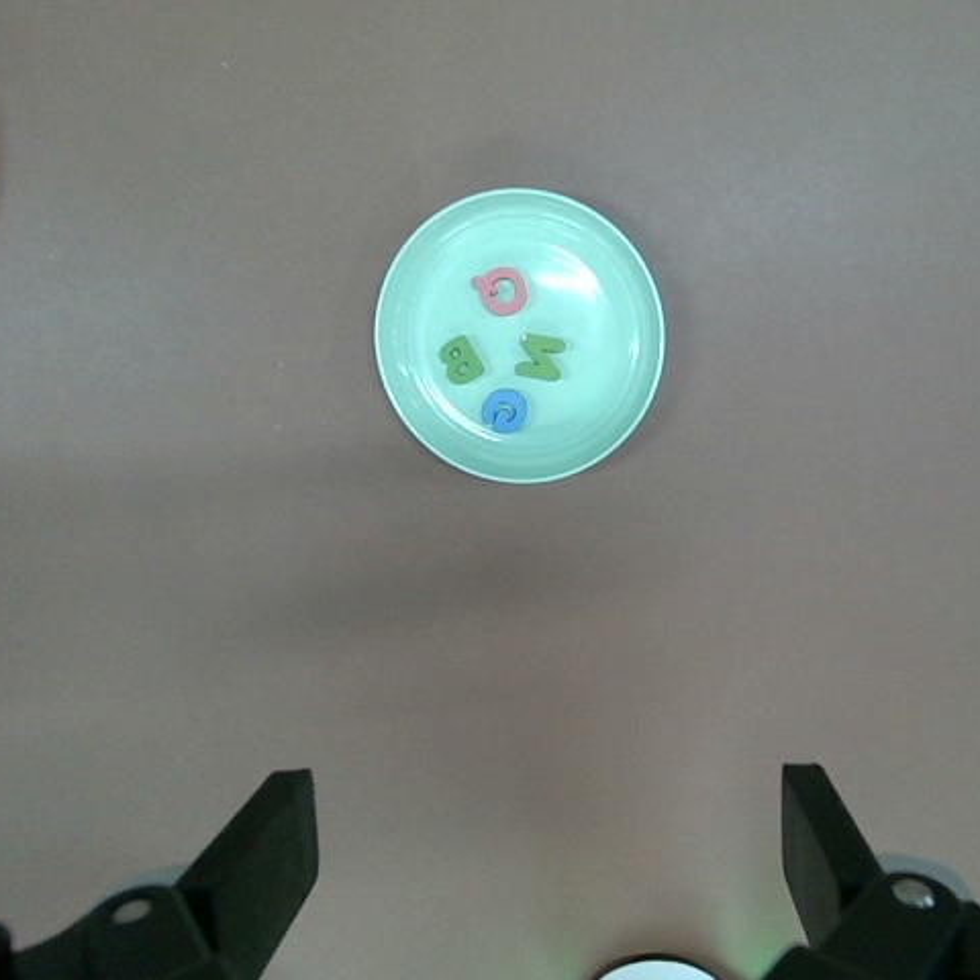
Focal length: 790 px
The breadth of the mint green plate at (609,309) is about 19.8 centimeters.
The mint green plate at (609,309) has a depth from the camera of 55.3 centimeters.
